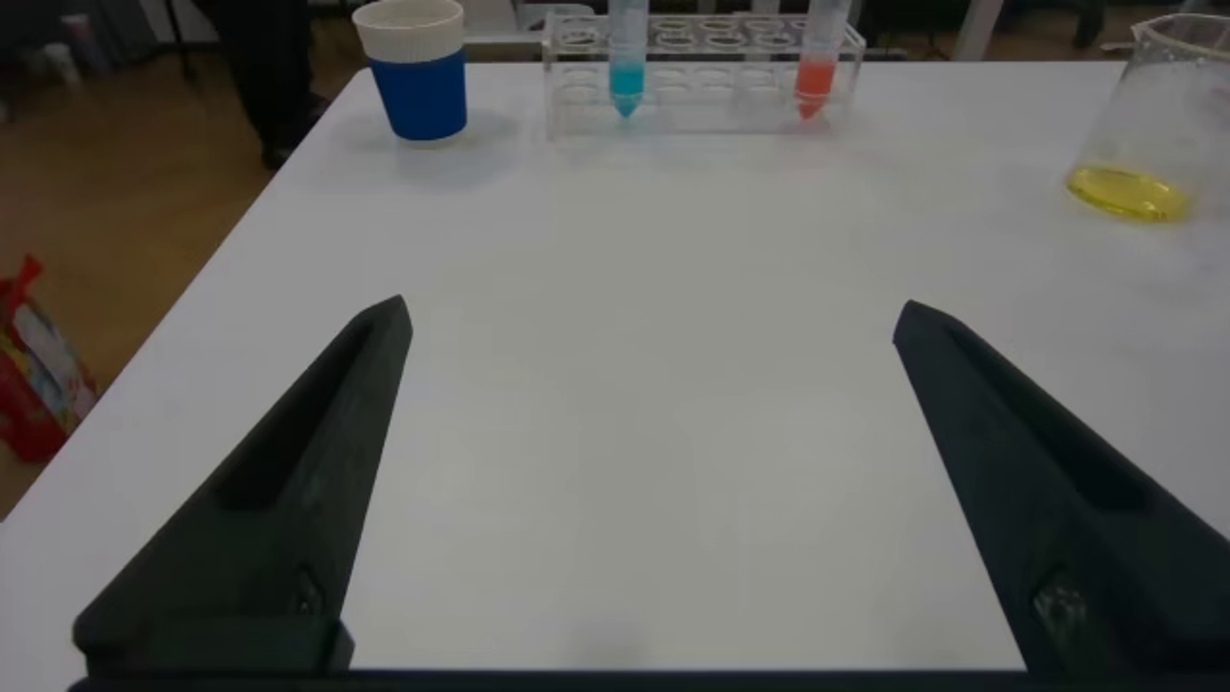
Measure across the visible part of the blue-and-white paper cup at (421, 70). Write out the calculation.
Real span: about 6.4 cm
Endpoints: (374, 73), (464, 69)
Apparent span = sqrt((464 - 374)^2 + (73 - 69)^2) = 90 px
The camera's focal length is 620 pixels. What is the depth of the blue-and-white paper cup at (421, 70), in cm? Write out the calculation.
Distance = focal length * real span / apparent span = 620 * 6.4 / 90 = 44.1 cm
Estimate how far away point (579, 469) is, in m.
0.266
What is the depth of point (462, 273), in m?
0.365
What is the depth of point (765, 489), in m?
0.259
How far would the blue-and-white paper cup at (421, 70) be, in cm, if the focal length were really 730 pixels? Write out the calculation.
Distance = focal length * real span / apparent span = 730 * 6.4 / 90 = 51.9 cm
